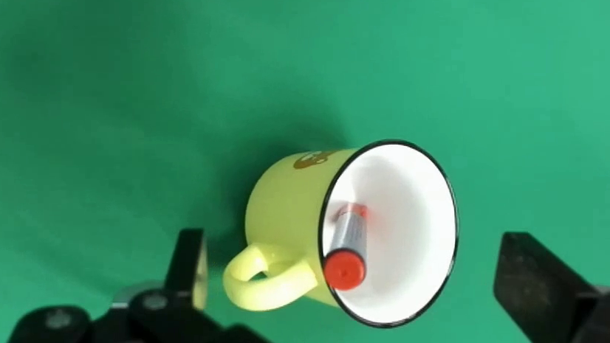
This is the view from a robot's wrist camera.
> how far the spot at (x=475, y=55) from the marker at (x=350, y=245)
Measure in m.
0.258 m.
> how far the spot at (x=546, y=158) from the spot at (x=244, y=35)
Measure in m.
0.315 m.
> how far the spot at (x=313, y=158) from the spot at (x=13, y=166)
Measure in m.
0.153 m.
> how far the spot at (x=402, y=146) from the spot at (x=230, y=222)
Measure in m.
0.108 m.
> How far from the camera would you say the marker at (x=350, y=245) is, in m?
0.250 m.
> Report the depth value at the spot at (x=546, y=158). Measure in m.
0.504 m.
